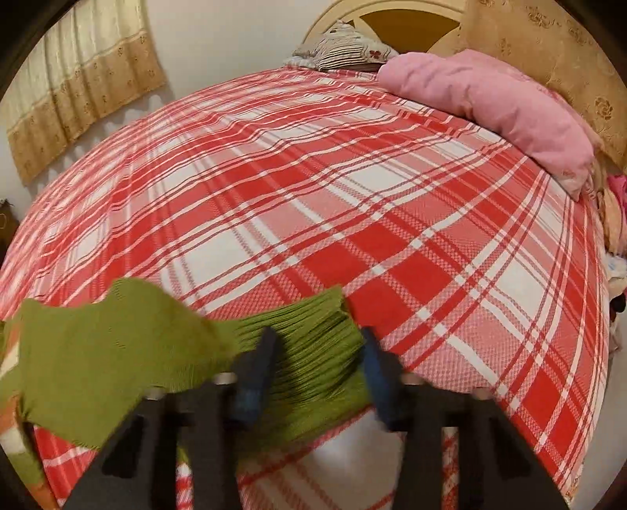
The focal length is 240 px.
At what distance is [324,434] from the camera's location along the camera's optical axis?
0.094 meters

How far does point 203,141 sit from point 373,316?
1.239 ft

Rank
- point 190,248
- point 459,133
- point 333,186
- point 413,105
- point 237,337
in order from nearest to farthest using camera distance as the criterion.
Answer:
point 237,337, point 190,248, point 333,186, point 459,133, point 413,105

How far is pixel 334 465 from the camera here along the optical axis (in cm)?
8.7

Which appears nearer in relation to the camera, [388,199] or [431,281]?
[431,281]

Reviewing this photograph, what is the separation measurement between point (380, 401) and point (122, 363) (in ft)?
0.391

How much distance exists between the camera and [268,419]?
0.092m

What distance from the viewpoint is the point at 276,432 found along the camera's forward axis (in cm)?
9.0

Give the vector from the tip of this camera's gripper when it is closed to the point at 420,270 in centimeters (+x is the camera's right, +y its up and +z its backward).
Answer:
(7.0, 3.6, -2.4)

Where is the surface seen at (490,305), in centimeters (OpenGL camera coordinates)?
(11.9, -2.4, -13.0)

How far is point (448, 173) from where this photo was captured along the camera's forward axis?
9.08 inches

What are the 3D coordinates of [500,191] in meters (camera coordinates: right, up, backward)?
(0.219, 0.092, -0.211)

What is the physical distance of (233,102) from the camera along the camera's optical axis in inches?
19.25

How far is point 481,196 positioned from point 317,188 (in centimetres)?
17.5

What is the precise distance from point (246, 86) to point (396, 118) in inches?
25.07

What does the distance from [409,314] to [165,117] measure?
0.889 meters

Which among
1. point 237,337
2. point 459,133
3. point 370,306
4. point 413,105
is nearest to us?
point 237,337

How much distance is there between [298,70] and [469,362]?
117.5 centimetres

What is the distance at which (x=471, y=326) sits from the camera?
0.124 metres

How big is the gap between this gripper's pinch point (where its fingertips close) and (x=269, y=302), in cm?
3.8

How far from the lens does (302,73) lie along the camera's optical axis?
2.332ft

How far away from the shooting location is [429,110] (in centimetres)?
37.8

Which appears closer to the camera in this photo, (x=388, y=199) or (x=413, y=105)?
(x=388, y=199)

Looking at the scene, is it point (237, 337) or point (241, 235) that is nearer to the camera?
point (237, 337)

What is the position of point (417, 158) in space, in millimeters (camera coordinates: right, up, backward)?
(125, 135, -252)

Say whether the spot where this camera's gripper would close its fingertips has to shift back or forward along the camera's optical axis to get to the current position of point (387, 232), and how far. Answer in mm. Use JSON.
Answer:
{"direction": "forward", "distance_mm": 48}

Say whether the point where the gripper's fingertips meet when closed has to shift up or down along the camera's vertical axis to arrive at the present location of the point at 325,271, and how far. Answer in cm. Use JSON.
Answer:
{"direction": "up", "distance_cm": 3.5}
